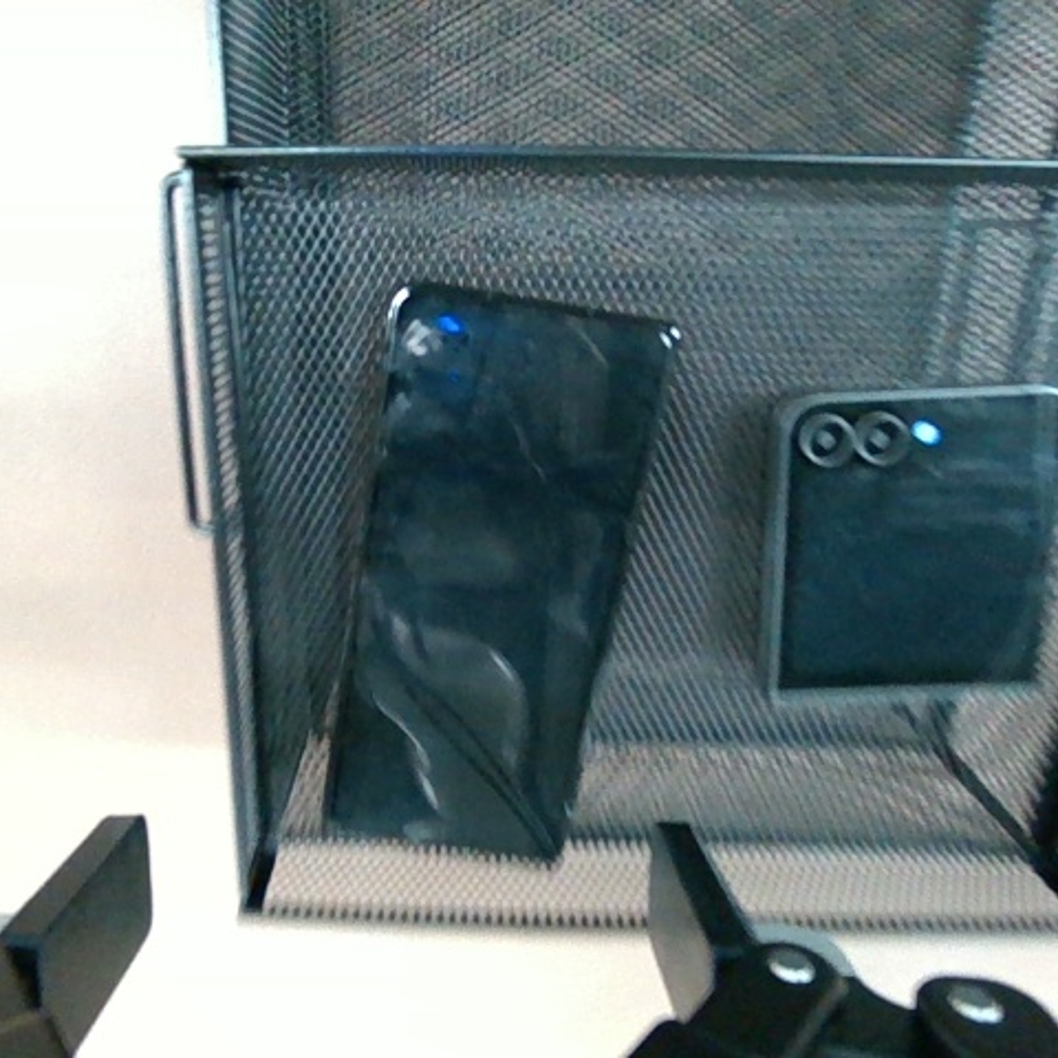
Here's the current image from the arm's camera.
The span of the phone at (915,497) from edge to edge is 0.071 metres.
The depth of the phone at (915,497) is 0.212 metres.
